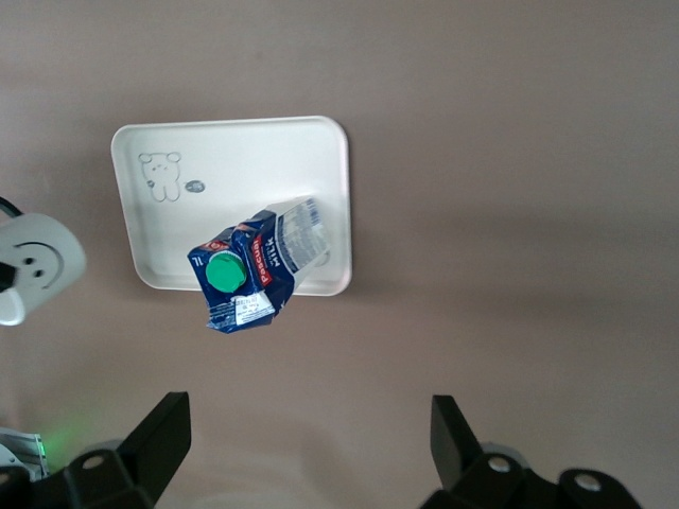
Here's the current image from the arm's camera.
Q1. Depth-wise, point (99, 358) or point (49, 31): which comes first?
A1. point (49, 31)

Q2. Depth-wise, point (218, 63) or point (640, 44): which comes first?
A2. point (640, 44)

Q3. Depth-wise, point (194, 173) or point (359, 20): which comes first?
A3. point (359, 20)

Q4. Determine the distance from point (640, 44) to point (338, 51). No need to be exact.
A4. 30 cm

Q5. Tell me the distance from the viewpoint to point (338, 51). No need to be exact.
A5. 45 cm

